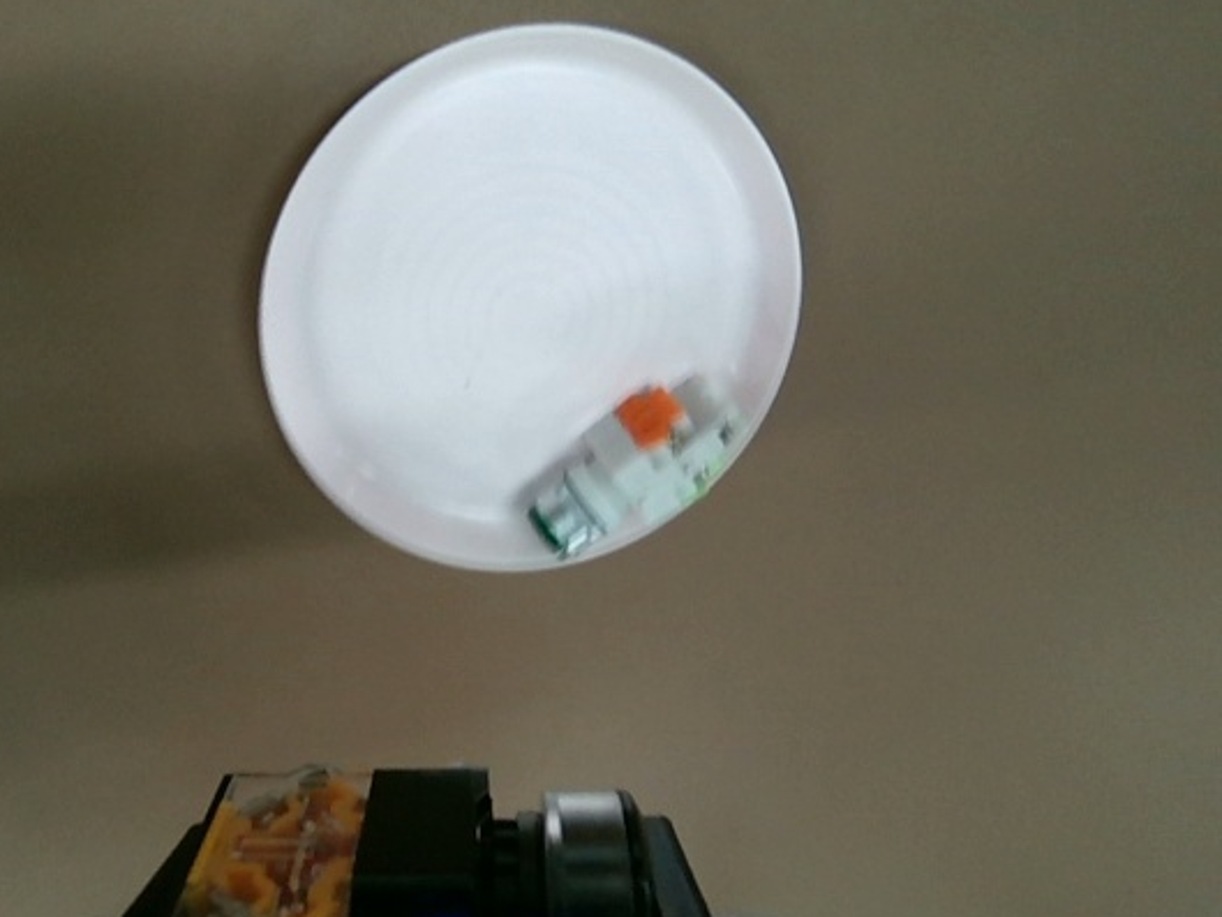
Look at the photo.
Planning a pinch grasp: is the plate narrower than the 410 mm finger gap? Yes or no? yes
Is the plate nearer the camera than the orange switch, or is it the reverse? the orange switch
